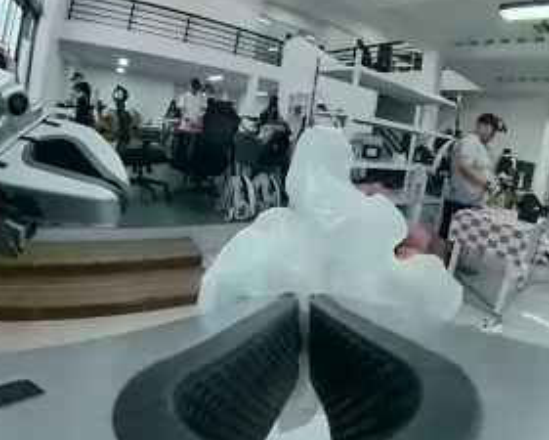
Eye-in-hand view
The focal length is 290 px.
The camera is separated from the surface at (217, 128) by 336 cm.
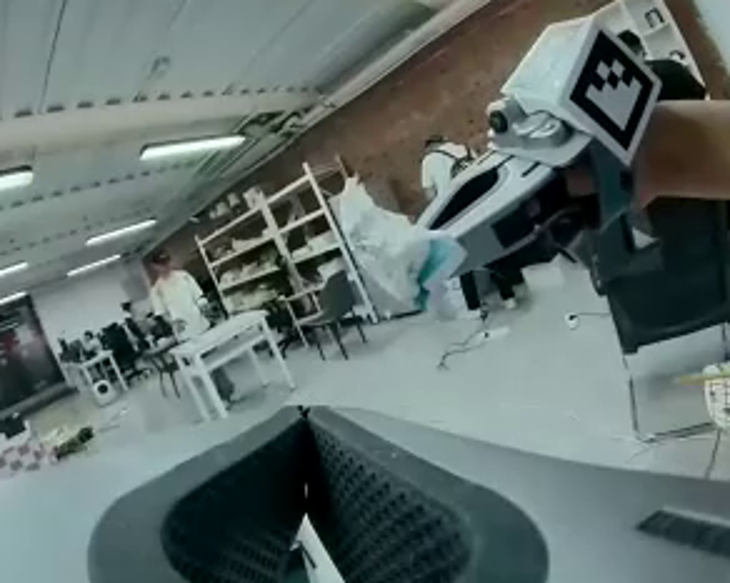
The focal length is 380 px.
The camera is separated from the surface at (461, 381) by 270 cm.
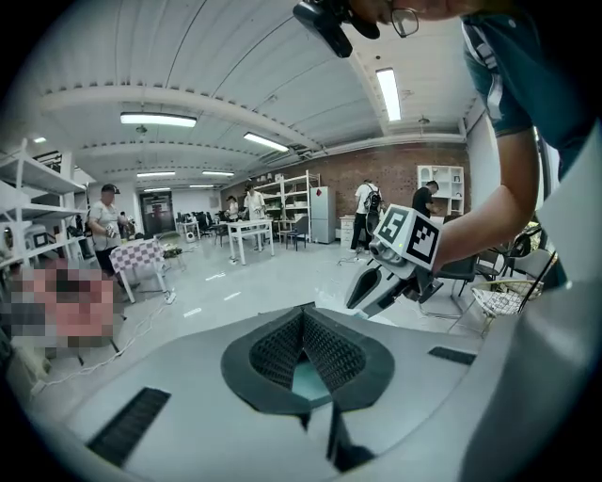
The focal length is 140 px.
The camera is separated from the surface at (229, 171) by 512 cm.
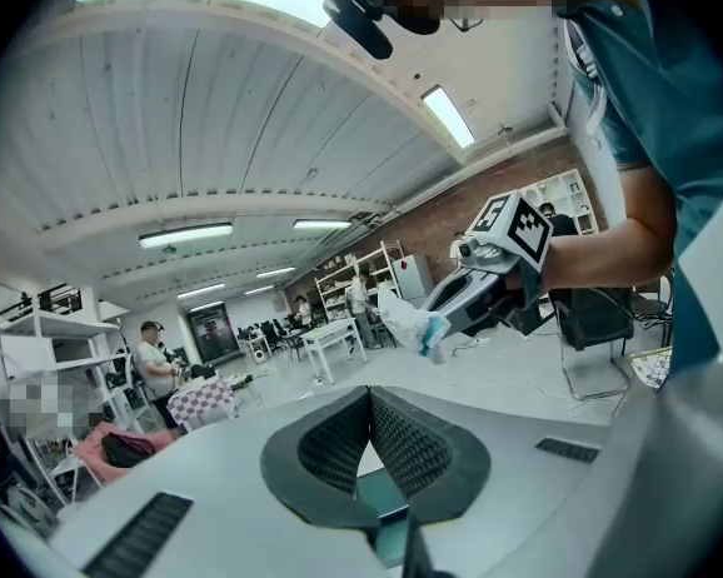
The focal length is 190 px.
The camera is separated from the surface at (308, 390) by 278 cm.
